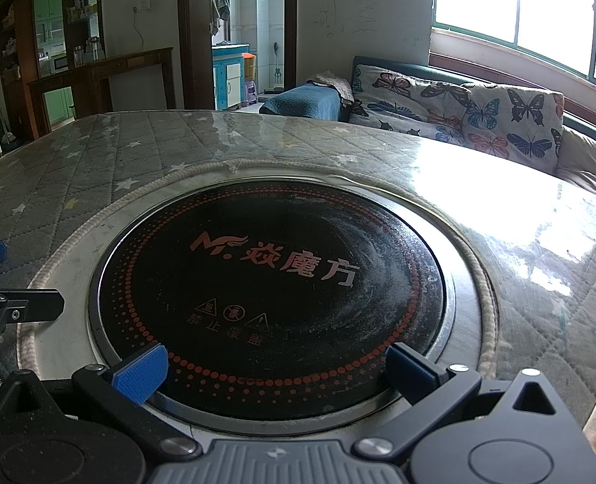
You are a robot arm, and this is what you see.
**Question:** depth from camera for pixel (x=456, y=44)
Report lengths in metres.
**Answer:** The camera is 1.880 m from pixel (x=456, y=44).

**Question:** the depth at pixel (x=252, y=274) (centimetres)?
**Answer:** Around 20.3 cm.

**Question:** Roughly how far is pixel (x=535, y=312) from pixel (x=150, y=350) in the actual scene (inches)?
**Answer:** They're about 8.8 in apart.

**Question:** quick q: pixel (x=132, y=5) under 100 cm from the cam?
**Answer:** No

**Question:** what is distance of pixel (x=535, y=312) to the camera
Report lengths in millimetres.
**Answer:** 177 mm.

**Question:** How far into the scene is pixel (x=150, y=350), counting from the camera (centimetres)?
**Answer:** The camera is 11.2 cm from pixel (x=150, y=350).

